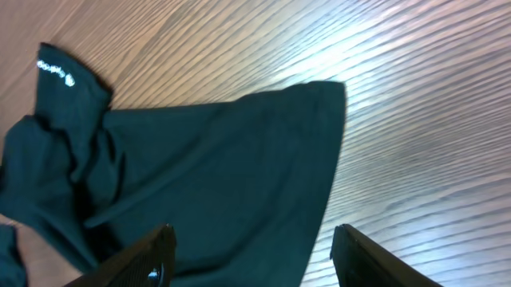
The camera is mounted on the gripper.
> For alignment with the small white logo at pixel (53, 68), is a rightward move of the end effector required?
no
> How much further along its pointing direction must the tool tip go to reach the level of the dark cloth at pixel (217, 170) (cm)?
19.8cm
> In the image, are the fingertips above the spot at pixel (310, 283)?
yes
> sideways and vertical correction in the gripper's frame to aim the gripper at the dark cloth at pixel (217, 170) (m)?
0.044m left, 0.089m down
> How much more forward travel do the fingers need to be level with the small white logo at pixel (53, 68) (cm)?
31.7cm
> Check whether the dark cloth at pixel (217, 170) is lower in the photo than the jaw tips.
no
